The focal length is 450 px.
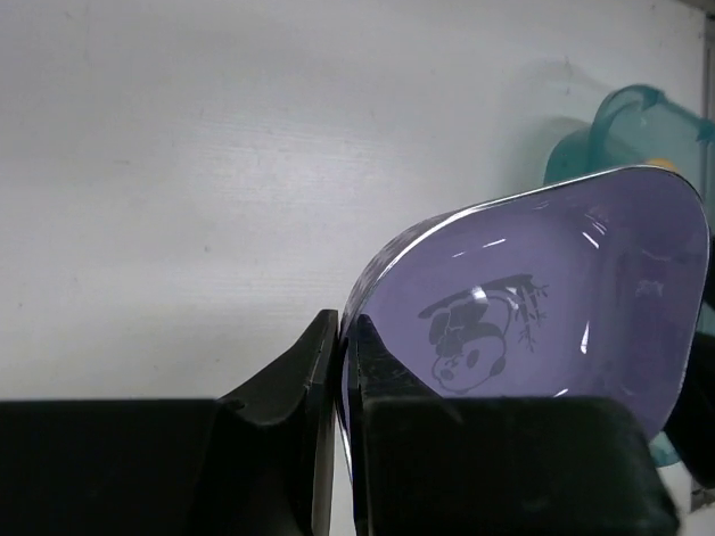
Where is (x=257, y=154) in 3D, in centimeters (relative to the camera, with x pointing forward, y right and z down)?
(34.6, -7.7, -8.8)

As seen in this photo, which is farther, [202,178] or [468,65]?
[468,65]

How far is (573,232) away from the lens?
15.6cm

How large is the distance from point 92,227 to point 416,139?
27.0 centimetres

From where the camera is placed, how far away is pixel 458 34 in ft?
1.39

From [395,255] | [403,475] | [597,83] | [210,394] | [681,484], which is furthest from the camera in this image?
[681,484]

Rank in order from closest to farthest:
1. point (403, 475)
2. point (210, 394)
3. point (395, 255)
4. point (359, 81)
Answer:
point (403, 475) < point (395, 255) < point (210, 394) < point (359, 81)

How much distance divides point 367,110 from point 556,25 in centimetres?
25.9

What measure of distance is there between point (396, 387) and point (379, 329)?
0.07 metres

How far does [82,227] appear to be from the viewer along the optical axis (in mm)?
298

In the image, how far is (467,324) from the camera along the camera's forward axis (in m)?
0.16

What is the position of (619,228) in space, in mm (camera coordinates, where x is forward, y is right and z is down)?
(152, 91, -14)

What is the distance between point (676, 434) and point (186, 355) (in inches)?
11.71

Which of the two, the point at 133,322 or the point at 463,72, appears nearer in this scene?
the point at 133,322

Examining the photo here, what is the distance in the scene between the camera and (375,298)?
0.15 metres

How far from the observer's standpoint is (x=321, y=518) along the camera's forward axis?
0.09m

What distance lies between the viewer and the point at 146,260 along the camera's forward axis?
315 millimetres

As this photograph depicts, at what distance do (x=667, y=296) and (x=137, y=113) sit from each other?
1.077 feet

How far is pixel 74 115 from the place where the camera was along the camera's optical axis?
0.29 m

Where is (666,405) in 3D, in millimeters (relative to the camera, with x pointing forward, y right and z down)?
(173, 123, 55)

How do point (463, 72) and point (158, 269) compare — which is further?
point (463, 72)

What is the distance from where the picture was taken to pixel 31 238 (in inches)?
11.25

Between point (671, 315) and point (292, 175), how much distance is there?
0.28m
